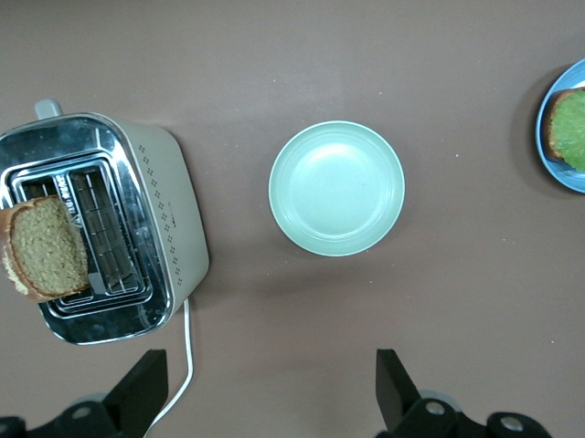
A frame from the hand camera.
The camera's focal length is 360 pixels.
> how far is it the blue plate at <540, 138> to the mint plate at <336, 188>
Round it. Reply in plain English.
Close to 30 cm.
> how far is it pixel <417, 50> to pixel <402, 165>
Round it. Reply in plain English.
Close to 16 cm.
> how far is it pixel <281, 102> to pixel <139, 147>
Round it. Reply in plain English.
Close to 22 cm.
> how far is it pixel <405, 265> to pixel <284, 347>
Round it. Reply in plain English.
Close to 24 cm.
